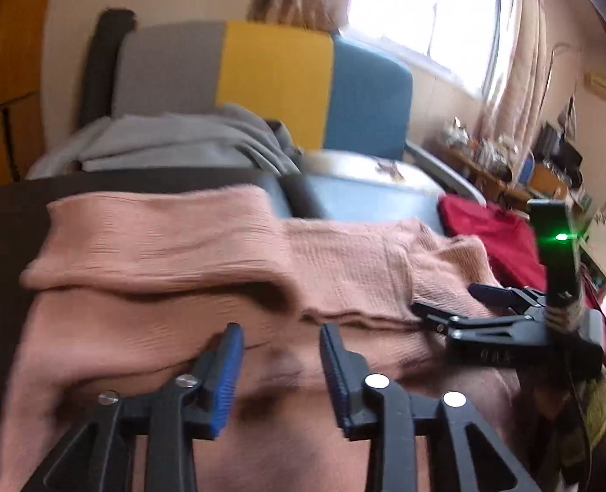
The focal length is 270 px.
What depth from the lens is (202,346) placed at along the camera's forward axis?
0.123 m

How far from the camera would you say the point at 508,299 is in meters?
0.200

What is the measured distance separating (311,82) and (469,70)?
1.173m

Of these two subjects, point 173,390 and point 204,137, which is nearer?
point 173,390

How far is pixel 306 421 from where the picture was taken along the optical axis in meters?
0.126

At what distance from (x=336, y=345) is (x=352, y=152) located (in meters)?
0.962

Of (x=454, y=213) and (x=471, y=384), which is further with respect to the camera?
(x=454, y=213)

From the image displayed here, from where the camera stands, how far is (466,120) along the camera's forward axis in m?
1.294

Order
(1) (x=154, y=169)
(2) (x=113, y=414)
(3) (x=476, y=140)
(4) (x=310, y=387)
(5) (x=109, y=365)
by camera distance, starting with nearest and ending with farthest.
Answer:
(2) (x=113, y=414)
(5) (x=109, y=365)
(4) (x=310, y=387)
(1) (x=154, y=169)
(3) (x=476, y=140)

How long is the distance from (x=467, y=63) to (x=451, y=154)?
67.8cm

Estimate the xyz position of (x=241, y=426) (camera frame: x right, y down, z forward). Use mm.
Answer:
(-31, 95, 117)

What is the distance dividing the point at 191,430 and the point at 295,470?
0.079m

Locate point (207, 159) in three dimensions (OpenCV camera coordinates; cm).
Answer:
(-22.1, -20.6, 58.1)

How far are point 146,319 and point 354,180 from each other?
0.416 meters

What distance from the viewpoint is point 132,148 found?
0.542 meters

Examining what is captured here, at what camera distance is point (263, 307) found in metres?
0.142

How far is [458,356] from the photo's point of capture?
140 mm

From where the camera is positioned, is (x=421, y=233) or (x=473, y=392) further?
(x=421, y=233)

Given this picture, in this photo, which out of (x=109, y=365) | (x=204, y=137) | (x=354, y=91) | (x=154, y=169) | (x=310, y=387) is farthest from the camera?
(x=354, y=91)

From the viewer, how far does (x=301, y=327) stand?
16.7 centimetres

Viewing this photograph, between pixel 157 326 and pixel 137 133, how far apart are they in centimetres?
67.7

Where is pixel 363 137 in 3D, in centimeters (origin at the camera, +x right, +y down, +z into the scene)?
(23.3, -41.0, 94.8)

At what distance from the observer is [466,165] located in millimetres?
1131
